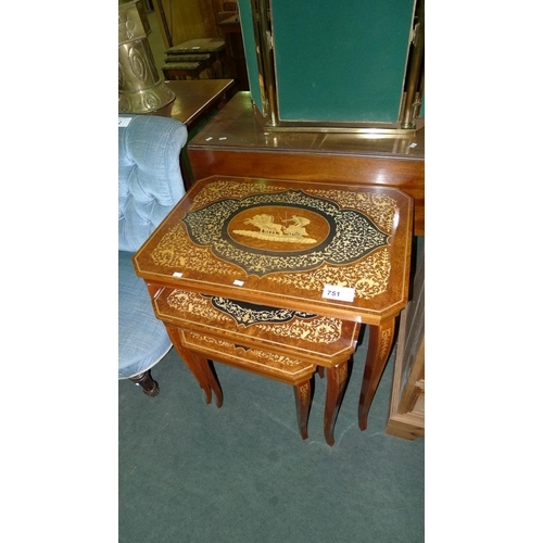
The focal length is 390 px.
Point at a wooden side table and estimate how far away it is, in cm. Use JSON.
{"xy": [289, 256], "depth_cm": 80.1}
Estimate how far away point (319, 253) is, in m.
0.799
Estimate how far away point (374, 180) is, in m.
0.976
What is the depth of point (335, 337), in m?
0.795
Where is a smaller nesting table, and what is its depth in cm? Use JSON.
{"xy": [260, 345], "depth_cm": 80.7}
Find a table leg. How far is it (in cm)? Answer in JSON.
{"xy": [375, 366], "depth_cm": 85.1}
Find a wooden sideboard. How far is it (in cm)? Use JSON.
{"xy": [307, 154], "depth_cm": 97.5}
